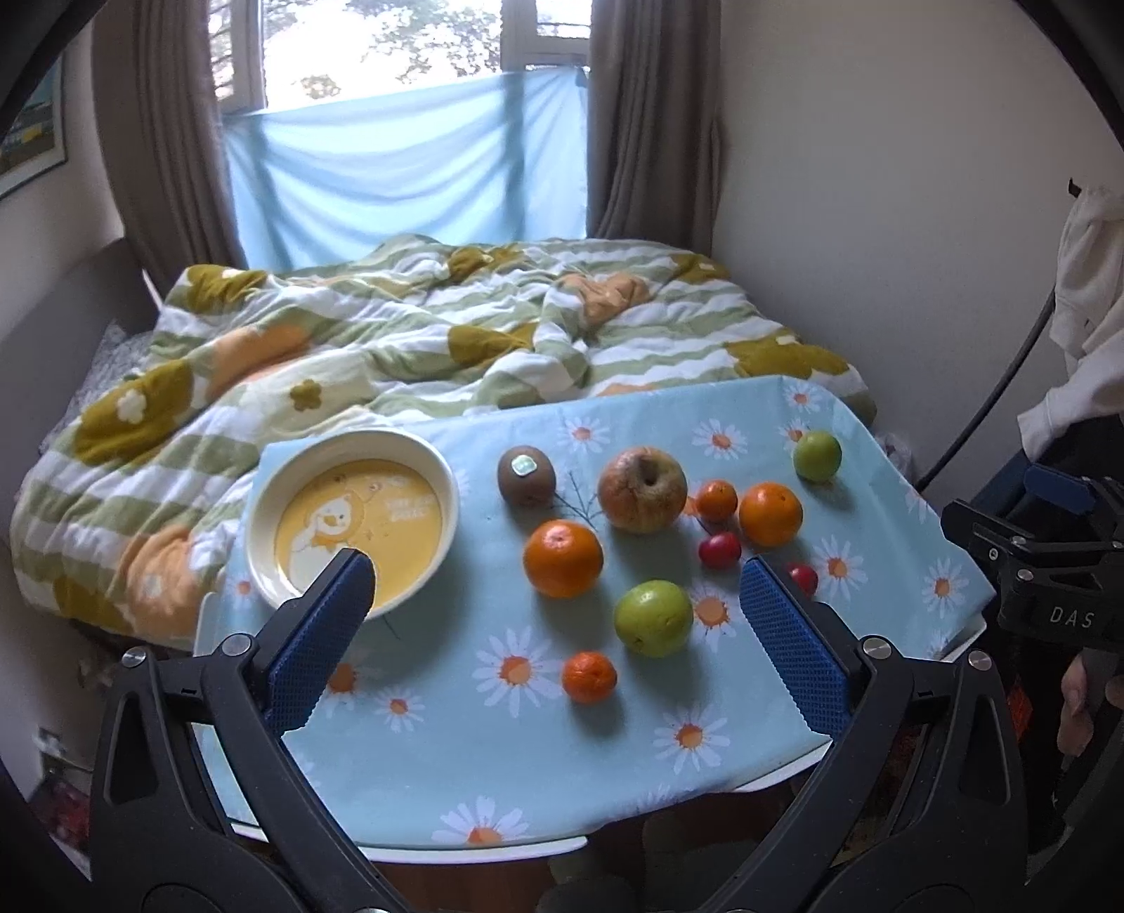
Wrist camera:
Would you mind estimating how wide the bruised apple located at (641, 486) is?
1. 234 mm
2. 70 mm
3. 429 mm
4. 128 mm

2. 70 mm

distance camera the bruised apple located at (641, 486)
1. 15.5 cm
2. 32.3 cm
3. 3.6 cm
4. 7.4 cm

2. 32.3 cm

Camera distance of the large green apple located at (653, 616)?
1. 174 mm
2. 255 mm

2. 255 mm

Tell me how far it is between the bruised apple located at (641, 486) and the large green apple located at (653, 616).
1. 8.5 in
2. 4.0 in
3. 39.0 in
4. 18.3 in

2. 4.0 in

